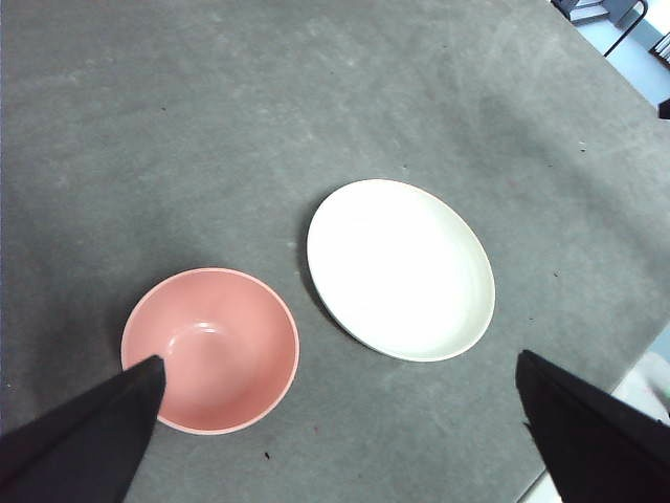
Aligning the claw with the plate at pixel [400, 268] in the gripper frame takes 5.9 cm right and 11.9 cm down.
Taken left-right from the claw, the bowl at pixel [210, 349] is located 10.8 cm left.
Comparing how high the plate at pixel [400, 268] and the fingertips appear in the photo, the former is higher.
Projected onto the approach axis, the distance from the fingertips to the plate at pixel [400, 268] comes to 35.3 cm.
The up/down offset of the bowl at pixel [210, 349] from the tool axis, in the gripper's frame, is 13.8 cm down.
